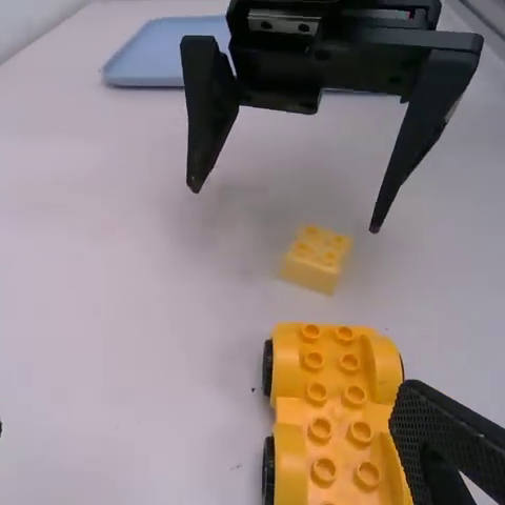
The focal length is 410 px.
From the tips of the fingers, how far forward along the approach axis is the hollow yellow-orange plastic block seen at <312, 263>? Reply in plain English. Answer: Around 5.7 inches to go.
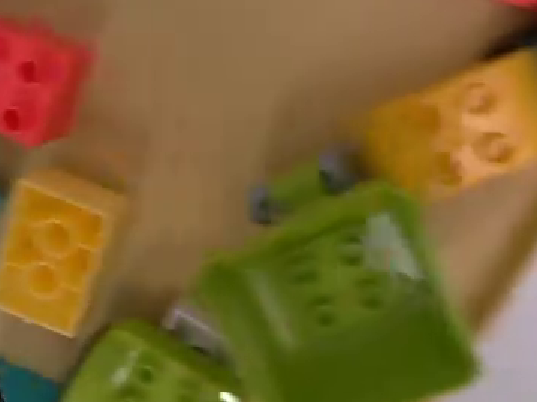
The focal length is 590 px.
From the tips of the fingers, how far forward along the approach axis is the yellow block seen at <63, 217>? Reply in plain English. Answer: Around 3.8 inches to go.
